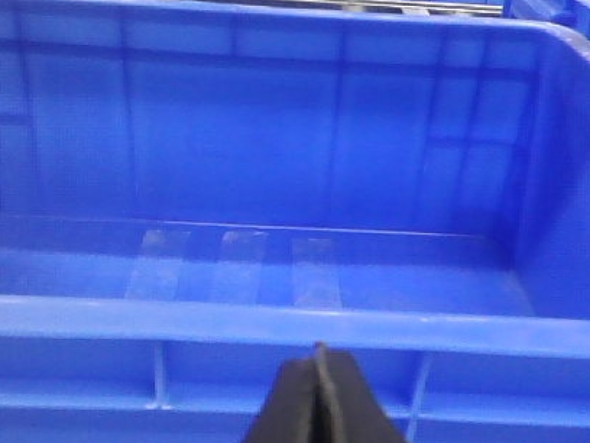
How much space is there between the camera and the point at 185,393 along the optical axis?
19.3cm

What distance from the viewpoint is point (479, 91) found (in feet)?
1.544

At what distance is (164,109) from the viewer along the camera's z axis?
471mm

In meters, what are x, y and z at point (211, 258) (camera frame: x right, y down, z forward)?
(-0.057, 0.025, 0.485)

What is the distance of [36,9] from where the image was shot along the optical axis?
43.8 cm

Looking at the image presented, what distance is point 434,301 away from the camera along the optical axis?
1.510 ft

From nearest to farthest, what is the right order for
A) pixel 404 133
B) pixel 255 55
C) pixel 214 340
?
pixel 214 340 < pixel 255 55 < pixel 404 133

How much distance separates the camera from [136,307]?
17.9 centimetres

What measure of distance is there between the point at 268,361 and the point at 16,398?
66mm

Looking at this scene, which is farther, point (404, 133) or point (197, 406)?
point (404, 133)

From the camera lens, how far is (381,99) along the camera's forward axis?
0.471 m

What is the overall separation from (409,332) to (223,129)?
1.056 feet

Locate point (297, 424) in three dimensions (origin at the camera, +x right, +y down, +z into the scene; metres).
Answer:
(0.000, 0.026, 0.090)

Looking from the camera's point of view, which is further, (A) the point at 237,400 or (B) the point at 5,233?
(B) the point at 5,233

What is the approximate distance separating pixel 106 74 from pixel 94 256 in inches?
4.72

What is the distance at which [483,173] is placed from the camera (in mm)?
500

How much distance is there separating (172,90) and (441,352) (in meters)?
0.326

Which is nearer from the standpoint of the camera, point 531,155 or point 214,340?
point 214,340

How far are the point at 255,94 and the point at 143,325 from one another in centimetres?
31.2

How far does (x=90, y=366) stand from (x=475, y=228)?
0.383 meters

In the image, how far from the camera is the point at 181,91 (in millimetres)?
465

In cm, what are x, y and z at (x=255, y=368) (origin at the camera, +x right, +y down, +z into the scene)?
(-1.1, 3.9, 19.0)

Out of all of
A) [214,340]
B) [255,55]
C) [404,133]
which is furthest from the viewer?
[404,133]
